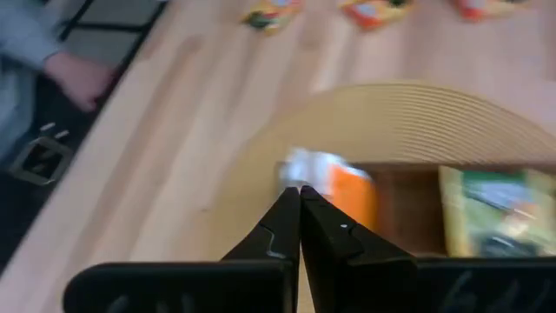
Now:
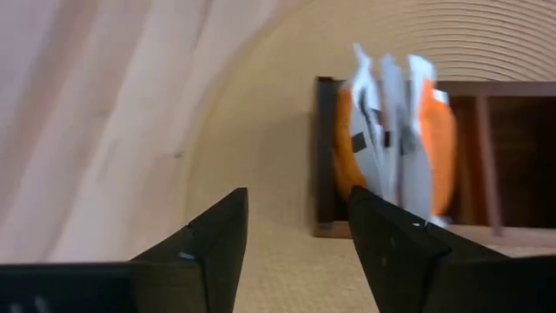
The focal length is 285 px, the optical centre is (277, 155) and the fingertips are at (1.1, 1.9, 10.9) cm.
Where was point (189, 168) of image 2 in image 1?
[211, 218]
